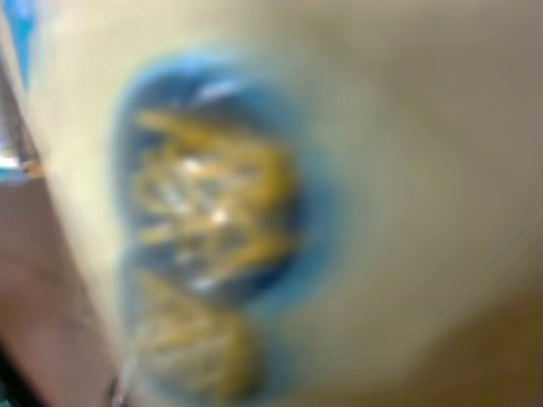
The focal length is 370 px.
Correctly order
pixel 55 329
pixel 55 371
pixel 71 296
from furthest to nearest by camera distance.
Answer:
1. pixel 55 371
2. pixel 55 329
3. pixel 71 296

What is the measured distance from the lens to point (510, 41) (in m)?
0.07

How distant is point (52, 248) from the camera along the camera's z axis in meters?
0.21

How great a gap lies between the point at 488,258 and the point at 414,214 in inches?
0.70

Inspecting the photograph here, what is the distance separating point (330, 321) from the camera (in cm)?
11.2

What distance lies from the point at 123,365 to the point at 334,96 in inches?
7.48

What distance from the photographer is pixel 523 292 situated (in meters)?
0.08

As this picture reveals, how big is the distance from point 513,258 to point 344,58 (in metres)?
0.06

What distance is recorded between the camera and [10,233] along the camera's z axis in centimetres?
24.8

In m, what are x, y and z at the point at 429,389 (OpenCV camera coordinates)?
(0.042, 0.050, 0.100)

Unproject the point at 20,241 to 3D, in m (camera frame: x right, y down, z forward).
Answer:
(-0.172, 0.026, 0.241)

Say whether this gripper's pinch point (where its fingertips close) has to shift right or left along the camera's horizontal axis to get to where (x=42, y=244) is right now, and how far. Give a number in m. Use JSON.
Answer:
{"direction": "left", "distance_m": 0.137}

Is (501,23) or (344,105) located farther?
(344,105)

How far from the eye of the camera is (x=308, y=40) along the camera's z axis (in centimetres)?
9.1

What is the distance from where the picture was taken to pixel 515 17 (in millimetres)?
67

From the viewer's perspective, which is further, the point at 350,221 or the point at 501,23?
the point at 350,221

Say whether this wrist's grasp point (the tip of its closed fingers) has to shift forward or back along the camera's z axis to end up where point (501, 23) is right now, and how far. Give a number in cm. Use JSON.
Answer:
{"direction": "back", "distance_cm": 2.6}

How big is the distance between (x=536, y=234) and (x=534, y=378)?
1.35 inches

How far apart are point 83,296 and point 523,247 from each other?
21.1 cm

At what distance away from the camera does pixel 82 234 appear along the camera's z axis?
0.18 m

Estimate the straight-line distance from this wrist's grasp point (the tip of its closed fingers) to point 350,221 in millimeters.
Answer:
40

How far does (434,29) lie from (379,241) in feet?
0.17

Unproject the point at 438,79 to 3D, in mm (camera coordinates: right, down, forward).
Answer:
(35, -26, 78)

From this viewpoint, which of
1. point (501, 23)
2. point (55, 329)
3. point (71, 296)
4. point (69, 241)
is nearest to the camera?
point (501, 23)

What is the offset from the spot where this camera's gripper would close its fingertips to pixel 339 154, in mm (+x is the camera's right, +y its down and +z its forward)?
(23, -47, 1)

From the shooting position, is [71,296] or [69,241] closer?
[69,241]

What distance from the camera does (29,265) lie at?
244 millimetres
